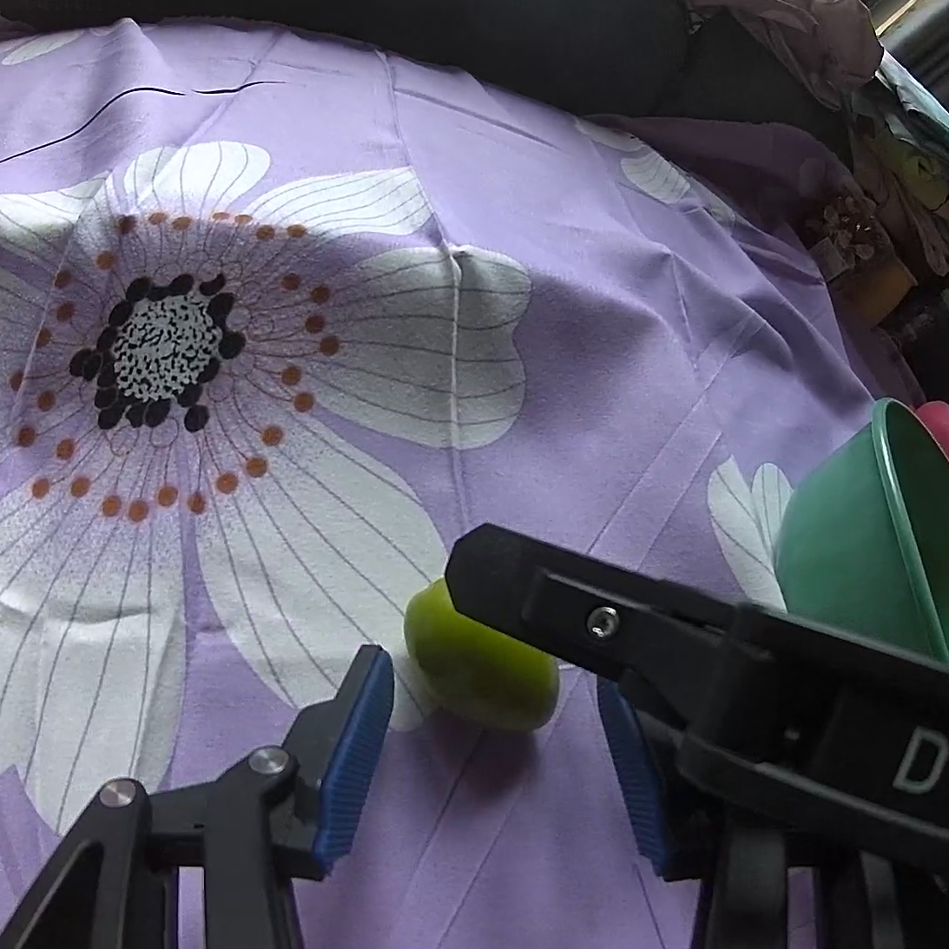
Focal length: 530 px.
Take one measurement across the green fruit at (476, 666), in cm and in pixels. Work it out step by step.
Physical span: about 4.2 cm
Edge pixels: (405, 616), (549, 718)
Span in the image = sqrt((549 - 405)^2 + (718 - 616)^2) = 176 px
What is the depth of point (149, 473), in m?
0.119
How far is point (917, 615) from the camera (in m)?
0.132
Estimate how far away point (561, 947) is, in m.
0.106
